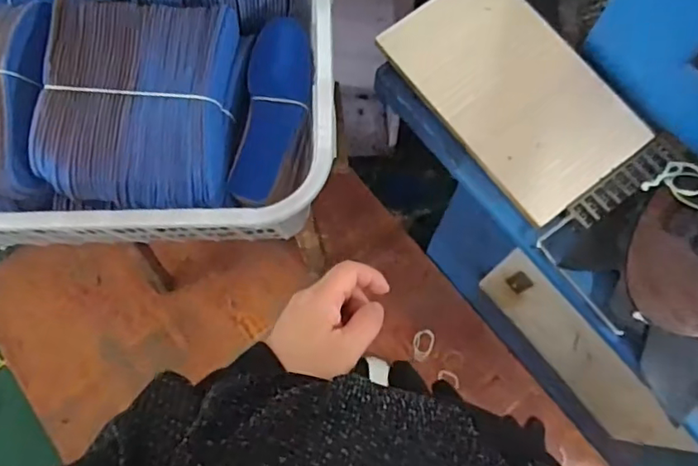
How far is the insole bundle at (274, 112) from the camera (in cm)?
74.7
